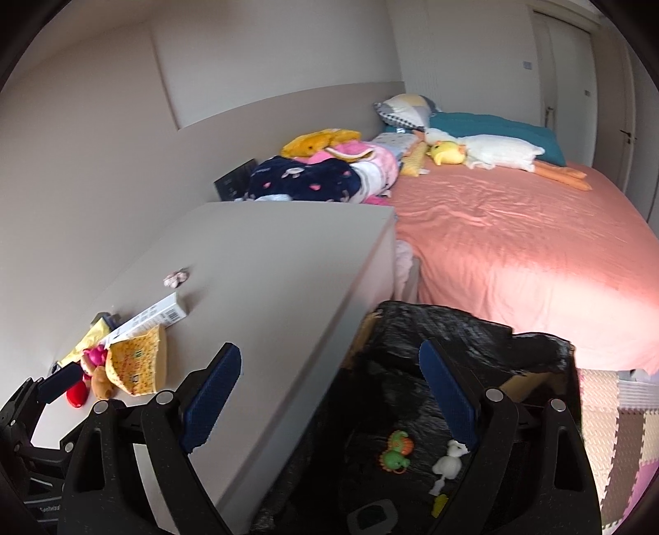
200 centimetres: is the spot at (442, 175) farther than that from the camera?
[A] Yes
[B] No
B
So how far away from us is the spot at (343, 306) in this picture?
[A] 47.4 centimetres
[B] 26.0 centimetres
B
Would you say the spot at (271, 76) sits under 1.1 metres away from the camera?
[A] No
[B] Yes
B
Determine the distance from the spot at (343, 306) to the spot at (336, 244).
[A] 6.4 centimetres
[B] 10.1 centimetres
B
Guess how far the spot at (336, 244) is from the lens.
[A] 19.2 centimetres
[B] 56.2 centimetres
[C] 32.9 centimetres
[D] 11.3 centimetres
C
